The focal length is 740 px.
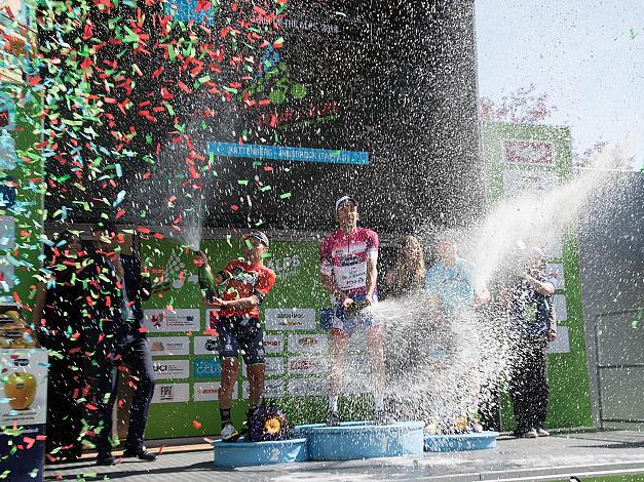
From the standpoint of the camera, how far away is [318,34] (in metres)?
7.83

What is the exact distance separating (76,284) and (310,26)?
12.4 ft

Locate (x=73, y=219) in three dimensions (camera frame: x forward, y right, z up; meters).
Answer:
(6.44, -2.15, 0.18)

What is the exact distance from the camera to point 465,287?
21.6 feet

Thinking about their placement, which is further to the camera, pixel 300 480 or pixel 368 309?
pixel 368 309

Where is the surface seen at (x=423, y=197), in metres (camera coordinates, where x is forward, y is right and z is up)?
(7.80, 1.07, 0.46)

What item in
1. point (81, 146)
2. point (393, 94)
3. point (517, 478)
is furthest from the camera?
point (393, 94)

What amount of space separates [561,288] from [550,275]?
0.23m

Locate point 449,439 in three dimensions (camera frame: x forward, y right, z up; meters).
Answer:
(5.66, 0.97, -1.51)

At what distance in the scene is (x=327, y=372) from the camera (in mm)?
7398

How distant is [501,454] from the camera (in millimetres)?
5314

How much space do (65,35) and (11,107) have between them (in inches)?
71.3

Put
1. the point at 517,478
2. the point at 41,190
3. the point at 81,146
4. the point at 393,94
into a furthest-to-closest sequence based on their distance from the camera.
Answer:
the point at 393,94 → the point at 81,146 → the point at 41,190 → the point at 517,478

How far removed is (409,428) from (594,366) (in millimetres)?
3551

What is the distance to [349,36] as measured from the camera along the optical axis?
7.95 meters

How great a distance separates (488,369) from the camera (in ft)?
23.9

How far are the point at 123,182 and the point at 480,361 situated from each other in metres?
3.77

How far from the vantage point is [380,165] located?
7595 millimetres

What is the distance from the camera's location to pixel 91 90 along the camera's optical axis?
6.73m

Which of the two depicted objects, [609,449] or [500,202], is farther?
[500,202]

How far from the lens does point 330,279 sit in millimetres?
6043

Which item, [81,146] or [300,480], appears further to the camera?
[81,146]

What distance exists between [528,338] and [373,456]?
2420 millimetres
